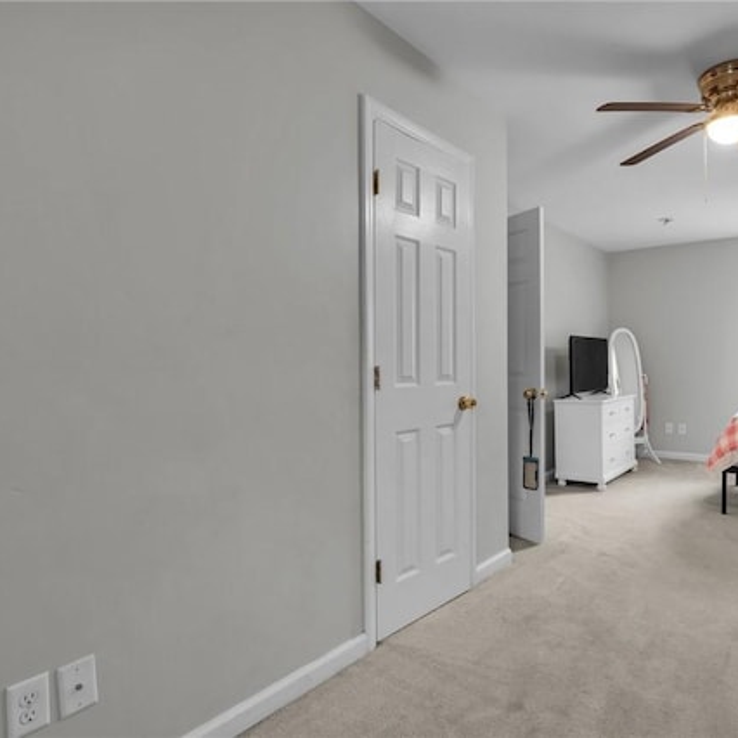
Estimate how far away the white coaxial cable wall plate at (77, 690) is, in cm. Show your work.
Edge pixels: (95, 655), (60, 718)
Actual span ≈ 16.7 cm
Apparent span = √((95 - 60)² + (718 - 655)²) = 72 px
Focal length ≈ 560 px
Distance from the camera = focal length · actual span / apparent span = 560 · 16.7 / 72 = 129.9 cm
